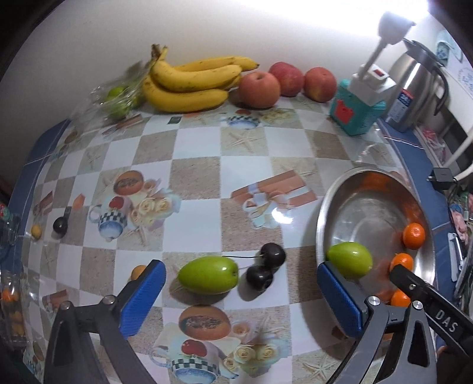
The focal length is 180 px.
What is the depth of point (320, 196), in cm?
21.4
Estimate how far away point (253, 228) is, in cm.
19.6
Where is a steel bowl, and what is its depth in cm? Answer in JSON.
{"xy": [367, 207], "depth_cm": 20.9}
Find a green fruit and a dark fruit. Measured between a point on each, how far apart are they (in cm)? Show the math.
Green fruit: pixel (207, 275), depth ≈ 14.6 cm
Dark fruit: pixel (258, 276), depth ≈ 15.6 cm
Offset across the image ≈ 4.5 cm
Depth offset = 15.6 − 14.6 = 1.0 cm
Straight-line distance = √(offset across the image² + depth offset²) = √(4.5² + 1.0²) = 4.6 cm
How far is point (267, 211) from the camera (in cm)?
20.4
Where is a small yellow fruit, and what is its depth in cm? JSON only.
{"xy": [135, 271], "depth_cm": 15.2}
